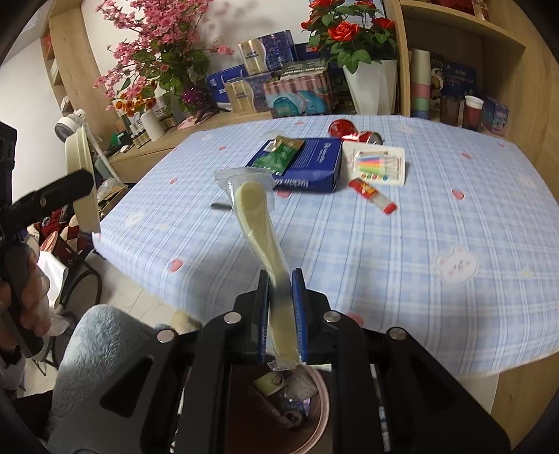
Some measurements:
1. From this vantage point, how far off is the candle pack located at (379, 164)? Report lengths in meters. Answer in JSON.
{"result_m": 0.315}
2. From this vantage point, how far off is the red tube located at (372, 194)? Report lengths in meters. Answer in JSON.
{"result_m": 0.291}
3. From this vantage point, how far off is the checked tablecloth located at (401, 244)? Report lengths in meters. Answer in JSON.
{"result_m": 0.233}
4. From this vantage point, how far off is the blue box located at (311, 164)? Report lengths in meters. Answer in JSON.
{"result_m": 0.318}
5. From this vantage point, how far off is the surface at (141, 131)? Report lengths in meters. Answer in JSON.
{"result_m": 1.096}
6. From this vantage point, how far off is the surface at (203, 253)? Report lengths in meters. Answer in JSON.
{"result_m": 0.301}
